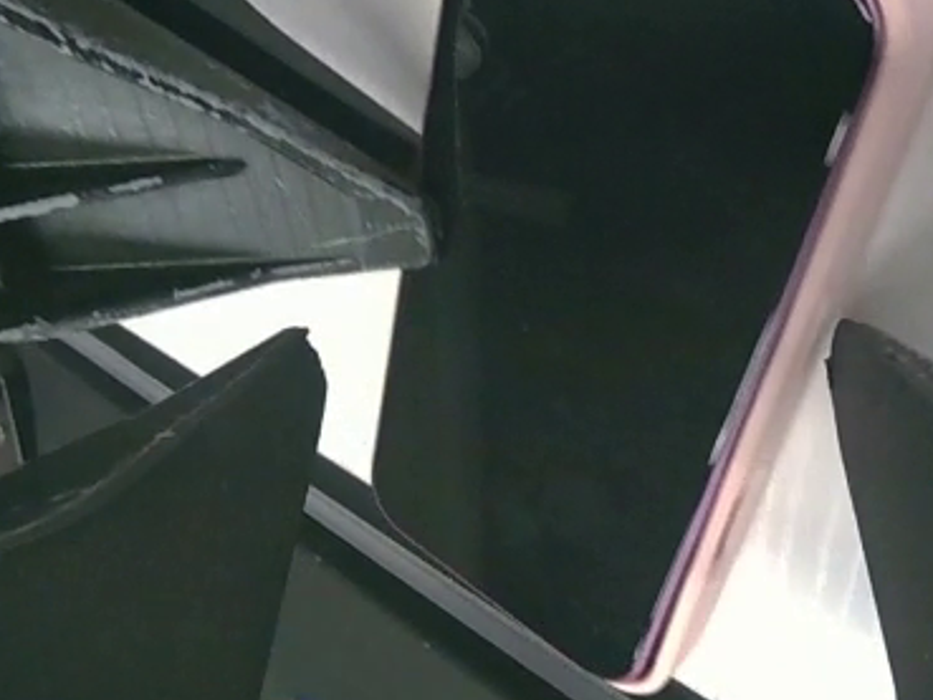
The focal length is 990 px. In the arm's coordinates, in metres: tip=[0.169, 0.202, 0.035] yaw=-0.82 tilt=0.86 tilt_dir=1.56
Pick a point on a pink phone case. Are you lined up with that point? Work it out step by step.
Pink phone case: at (888, 66)
Where the gripper would land, going straight down: (614, 327)
Offset right in the image ≈ 0.039 m
Offset up in the image ≈ 0.045 m
Image right, in the arm's axes = (cos(yaw), sin(yaw)) = (cos(-0.82), sin(-0.82)) = (0.682, -0.731)
Image up, in the arm's axes = (-sin(yaw), cos(yaw)) = (0.731, 0.682)
Move = offset right × image right + offset up × image up = 0.039 × (0.682, -0.731) + 0.045 × (0.731, 0.682) = (0.059, 0.002) m
Goal = tip + move = (0.169, 0.202) + (0.059, 0.002) = (0.228, 0.204) m
Distance to move = √(0.059² + 0.002²) = 0.059 m
Lined up (within 0.02 m)? 0.059 ≥ 0.02, so no
